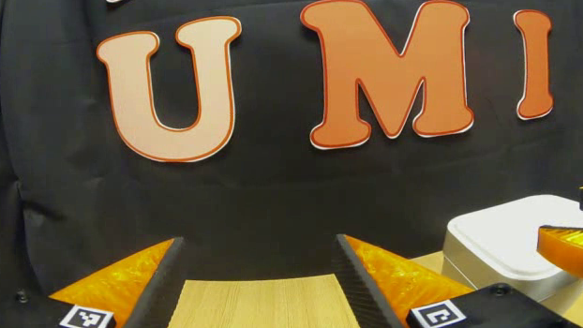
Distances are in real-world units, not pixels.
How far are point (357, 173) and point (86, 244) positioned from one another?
2.006 feet

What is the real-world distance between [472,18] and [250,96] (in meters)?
0.515

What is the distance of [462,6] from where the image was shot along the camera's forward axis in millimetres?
479

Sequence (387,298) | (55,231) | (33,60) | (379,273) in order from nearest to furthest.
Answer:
(387,298), (379,273), (33,60), (55,231)

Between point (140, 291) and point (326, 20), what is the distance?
536 millimetres

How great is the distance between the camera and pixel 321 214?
619 millimetres

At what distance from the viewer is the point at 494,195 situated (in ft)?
2.085

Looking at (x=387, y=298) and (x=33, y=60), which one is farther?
(x=33, y=60)

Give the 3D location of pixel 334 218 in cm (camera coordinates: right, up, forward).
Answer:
(9.1, -13.4, 62.6)

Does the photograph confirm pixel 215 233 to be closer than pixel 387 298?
No

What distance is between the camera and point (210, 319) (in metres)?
0.560

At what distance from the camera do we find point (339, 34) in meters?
0.493

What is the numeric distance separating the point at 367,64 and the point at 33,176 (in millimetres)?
692

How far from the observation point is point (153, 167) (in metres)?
0.552

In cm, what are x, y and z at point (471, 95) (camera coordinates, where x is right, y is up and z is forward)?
(39.4, 14.6, 54.8)

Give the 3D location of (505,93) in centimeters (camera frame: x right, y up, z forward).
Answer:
(50.3, 15.3, 54.9)

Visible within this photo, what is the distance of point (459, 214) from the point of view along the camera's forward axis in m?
0.655

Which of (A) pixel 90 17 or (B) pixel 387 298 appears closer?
(B) pixel 387 298

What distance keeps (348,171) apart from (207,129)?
0.938 feet

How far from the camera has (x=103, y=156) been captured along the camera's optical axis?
530mm

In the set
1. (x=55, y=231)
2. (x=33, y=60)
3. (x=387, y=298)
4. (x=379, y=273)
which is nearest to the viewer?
(x=387, y=298)

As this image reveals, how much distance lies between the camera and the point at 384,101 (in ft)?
1.784

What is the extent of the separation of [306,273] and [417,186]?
0.340 m
